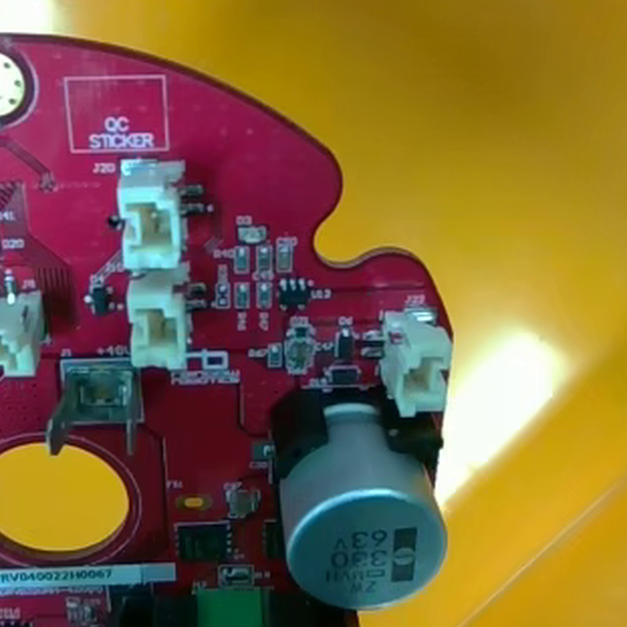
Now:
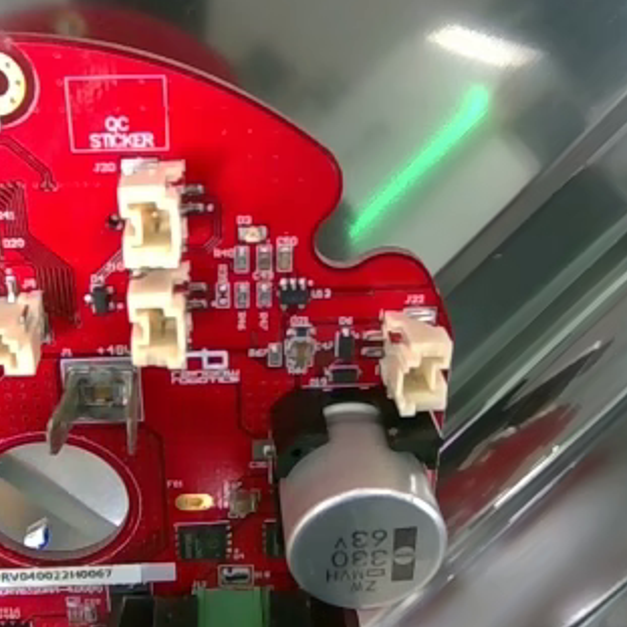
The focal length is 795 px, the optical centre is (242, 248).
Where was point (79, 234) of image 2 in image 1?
moved
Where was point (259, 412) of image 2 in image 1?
moved
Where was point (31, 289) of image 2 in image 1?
moved
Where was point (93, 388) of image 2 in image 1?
moved
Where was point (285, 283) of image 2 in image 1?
moved
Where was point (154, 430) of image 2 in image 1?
moved
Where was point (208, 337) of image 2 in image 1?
moved
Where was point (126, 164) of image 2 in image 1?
moved
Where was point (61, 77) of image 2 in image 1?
moved
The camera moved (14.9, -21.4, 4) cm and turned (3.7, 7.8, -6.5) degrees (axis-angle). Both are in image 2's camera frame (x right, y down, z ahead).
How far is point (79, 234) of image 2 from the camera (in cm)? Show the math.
Match in image 1: it moved, so can't triangulate
Depth ≈ 9.2 cm
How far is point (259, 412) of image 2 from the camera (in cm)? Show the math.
Match in image 1: it moved, so can't triangulate
Depth ≈ 10.1 cm
